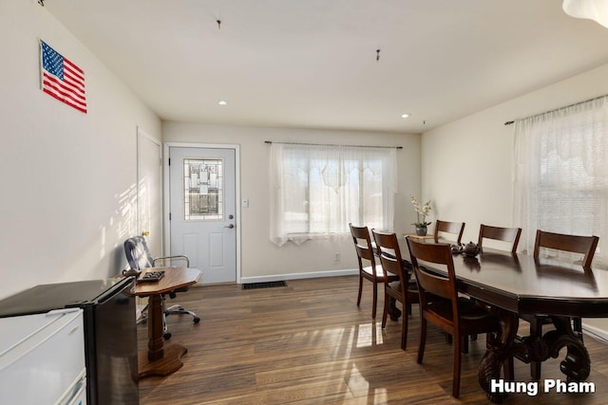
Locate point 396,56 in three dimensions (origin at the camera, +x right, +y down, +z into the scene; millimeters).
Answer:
(747, -1179, 2186)

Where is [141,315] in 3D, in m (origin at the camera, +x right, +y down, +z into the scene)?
(-1.75, 1.21, 2.91)

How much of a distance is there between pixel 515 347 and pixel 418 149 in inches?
147

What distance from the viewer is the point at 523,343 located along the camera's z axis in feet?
5.58

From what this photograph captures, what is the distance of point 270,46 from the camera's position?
79.7 inches

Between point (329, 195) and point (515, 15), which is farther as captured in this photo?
point (329, 195)

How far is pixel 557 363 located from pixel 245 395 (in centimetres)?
233

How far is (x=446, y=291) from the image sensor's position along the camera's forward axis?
1.72m

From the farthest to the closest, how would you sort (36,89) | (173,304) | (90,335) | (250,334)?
(173,304), (250,334), (36,89), (90,335)

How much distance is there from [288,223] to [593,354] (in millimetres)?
3432

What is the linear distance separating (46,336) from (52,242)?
964mm

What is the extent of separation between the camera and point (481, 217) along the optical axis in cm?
363

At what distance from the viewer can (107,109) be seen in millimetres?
2303

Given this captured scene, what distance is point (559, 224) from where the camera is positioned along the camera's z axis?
2697 mm

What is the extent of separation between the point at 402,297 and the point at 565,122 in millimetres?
2357

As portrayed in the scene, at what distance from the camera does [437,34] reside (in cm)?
190

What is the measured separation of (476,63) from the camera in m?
2.30

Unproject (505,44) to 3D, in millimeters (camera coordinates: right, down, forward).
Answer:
(1499, -1178, 2014)

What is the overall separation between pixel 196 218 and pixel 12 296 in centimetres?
268

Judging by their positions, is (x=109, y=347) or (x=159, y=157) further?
(x=159, y=157)

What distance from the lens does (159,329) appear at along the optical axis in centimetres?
212

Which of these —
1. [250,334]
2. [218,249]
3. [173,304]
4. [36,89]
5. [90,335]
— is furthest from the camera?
[218,249]

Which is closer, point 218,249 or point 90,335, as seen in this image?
point 90,335
